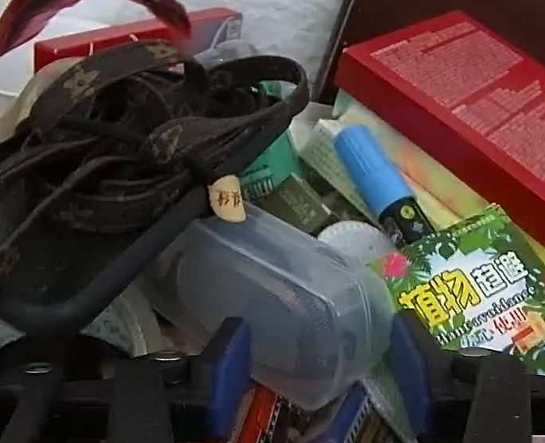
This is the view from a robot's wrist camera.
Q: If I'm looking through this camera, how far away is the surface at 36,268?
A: Approximately 12.9 centimeters.
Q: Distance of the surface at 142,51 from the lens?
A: Approximately 16.9 centimeters.
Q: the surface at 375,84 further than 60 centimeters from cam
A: No.
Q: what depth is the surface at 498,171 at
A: Approximately 22.0 centimeters.
